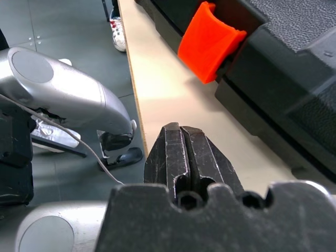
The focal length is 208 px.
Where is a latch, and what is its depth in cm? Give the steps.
Pixel: (210, 42)
Opposite edges: (188, 68), (222, 22)
Size in pixels = sqrt((222 - 188)^2 + (68 - 22)^2) = 57 px
Physical size ≈ 3.5 cm
Depth = focal length * physical size / size in pixels = 208 * 3.5 / 57 = 12.8 cm
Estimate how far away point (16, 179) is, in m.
0.230
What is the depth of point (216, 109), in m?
0.142
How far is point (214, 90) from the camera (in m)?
0.150
